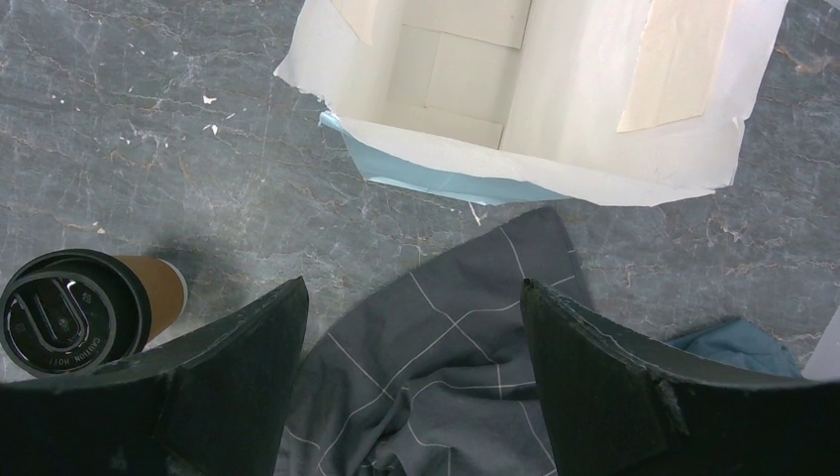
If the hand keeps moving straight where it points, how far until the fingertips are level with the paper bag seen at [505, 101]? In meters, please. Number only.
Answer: 0.249
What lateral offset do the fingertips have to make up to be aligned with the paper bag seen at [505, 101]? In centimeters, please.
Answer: right by 7.8
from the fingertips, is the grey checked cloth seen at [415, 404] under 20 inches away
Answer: yes
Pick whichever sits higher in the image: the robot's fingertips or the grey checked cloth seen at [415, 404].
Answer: the robot's fingertips
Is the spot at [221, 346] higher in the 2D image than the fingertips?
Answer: no
